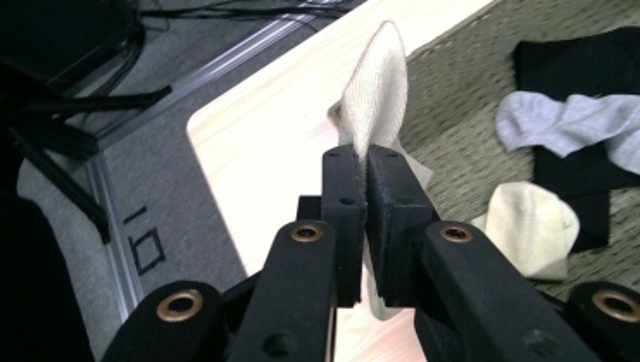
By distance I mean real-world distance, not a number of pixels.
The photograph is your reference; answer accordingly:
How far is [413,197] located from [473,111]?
380 millimetres

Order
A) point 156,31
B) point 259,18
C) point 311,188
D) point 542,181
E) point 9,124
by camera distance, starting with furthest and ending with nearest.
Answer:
point 156,31
point 259,18
point 9,124
point 311,188
point 542,181

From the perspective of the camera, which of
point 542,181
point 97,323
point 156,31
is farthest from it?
point 156,31

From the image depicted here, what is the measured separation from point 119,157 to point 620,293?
5.009 feet

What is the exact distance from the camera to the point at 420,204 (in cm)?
8.3

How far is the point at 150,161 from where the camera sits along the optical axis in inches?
52.36

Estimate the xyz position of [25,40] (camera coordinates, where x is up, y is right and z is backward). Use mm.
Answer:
(472, -987, -1272)

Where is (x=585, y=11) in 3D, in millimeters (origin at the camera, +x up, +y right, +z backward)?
(196, 307, -415)

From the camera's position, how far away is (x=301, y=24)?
130.6 centimetres

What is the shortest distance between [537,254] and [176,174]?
116.7 cm

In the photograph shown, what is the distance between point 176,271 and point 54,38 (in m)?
0.92

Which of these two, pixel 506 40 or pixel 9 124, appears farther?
pixel 9 124

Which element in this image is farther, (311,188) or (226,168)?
(226,168)

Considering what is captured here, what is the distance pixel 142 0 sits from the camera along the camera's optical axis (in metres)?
1.55

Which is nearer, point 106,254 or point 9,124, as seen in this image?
point 9,124

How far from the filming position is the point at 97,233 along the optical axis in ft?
4.29

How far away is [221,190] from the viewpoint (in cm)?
49.5

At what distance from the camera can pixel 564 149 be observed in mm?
364

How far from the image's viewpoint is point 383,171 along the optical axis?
0.326 ft

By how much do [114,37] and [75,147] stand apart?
440 millimetres

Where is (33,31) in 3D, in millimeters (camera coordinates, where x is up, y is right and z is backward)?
(498, -953, -1264)

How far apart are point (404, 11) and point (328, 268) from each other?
500 millimetres

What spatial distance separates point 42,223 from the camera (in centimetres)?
133.2
